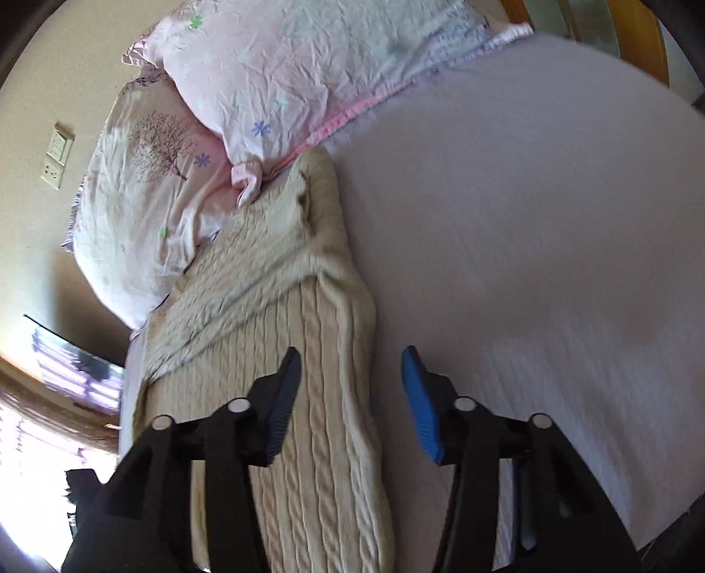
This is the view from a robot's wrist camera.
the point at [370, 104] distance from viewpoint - 11.2 inches
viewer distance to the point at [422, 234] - 6.2 inches
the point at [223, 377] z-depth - 8.2 inches
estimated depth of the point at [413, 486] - 3.8 inches
